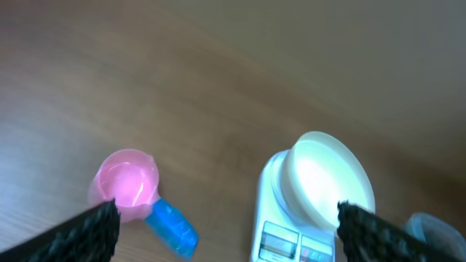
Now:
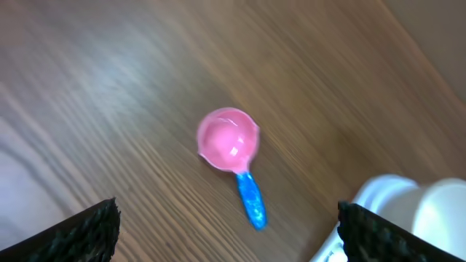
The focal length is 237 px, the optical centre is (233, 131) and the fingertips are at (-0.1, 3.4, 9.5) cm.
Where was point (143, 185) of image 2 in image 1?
out of view
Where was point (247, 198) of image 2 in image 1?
[169, 222]
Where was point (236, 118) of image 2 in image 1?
[129, 158]
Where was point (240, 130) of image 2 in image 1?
[138, 166]
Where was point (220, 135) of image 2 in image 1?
[122, 180]
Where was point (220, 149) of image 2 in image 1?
[129, 192]
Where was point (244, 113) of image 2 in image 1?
[133, 150]
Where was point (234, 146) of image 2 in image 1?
[141, 183]
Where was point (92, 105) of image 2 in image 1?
out of view
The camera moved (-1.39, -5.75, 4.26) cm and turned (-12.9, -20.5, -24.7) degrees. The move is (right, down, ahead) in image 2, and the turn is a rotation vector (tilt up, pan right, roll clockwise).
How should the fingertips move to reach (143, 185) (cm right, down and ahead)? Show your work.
Same point in image 1: out of view, so can't triangulate
Depth by eye ≈ 27.8 cm
Right of the camera ≈ -10.7 cm
Down from the camera ≈ 6.4 cm
From the fingertips = (right, down, depth) - fingertips = (-10.7, 6.4, 27.8) - (-0.1, 3.4, 9.5) = (-10.6, 3.0, 18.3) cm
Would the fingertips close on that exact spot? no
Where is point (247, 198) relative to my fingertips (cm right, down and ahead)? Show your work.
Same point in image 1: (169, 222)
Lens distortion: small
Corrected for the turn = (169, 222) rotated by (12.9, 20.5, 24.7) degrees = (236, 149)
Parallax in y = 149 - 198 = -49 px
Pixels from centre = 149 - 131 = 18 px
Depth = (focal length · move down - pixels from centre · move ahead) / parallax = (237 · (-5.75) - 18 · 4.26) / (-49) = (-1362.75 - 76.68) / (-49) = -1439.43 / (-49) = 29.4 cm
Right of the camera = (x - centre x) · depth / focal length = (247 - 233) · 29.4 / 237 = 1.7 cm
Down from the camera = (y - centre y) · depth / focal length = (198 - 131) · 29.4 / 237 = 8.3 cm
From the fingertips = (right, down, depth) - fingertips = (1.7, 8.3, 29.4) - (-0.1, 3.4, 9.5) = (1.8, 4.9, 19.9) cm
Would the fingertips close on that exact spot? no
